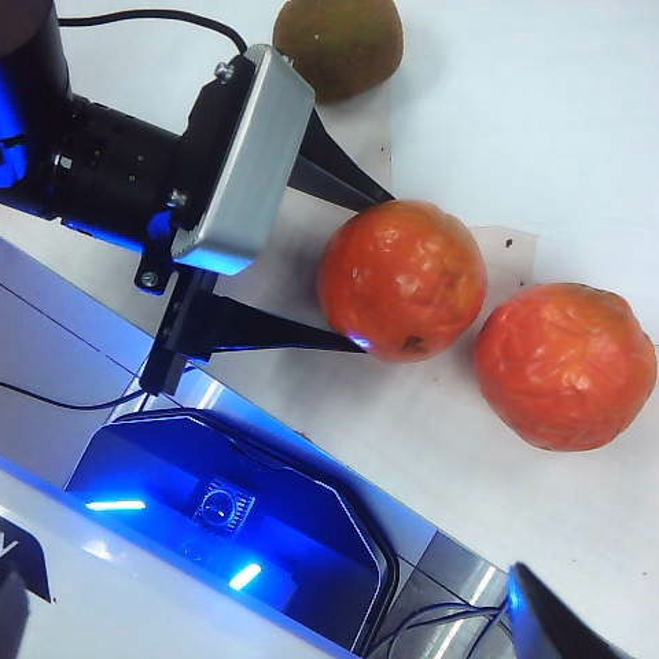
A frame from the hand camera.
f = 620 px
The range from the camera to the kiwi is 33 cm.
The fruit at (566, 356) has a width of 7 cm.
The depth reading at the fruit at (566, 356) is 26 cm.
